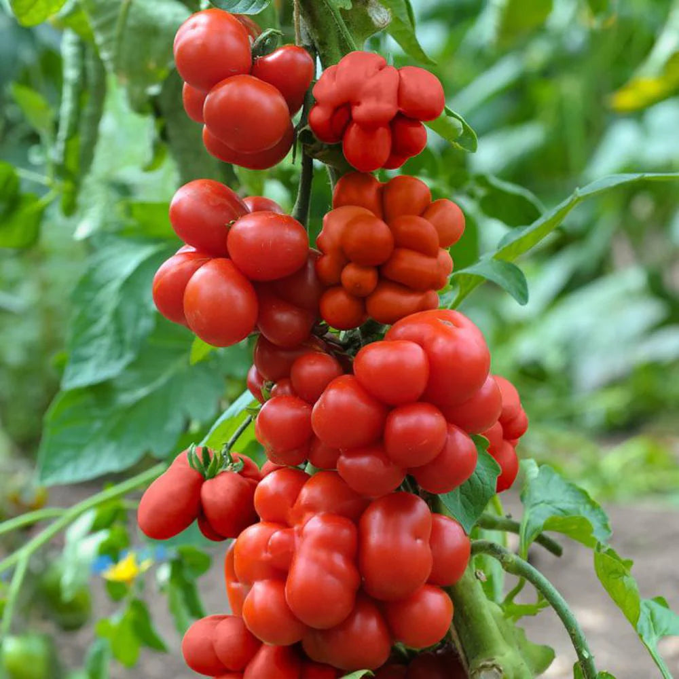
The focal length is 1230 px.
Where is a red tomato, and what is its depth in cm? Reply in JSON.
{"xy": [395, 545], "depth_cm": 39.5}
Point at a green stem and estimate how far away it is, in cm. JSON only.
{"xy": [515, 529], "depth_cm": 49.9}
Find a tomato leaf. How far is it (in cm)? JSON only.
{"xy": [559, 508], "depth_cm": 50.6}
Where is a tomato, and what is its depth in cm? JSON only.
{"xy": [324, 572], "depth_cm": 39.1}
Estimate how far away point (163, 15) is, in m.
0.634
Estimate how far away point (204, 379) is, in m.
0.758
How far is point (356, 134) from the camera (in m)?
0.405
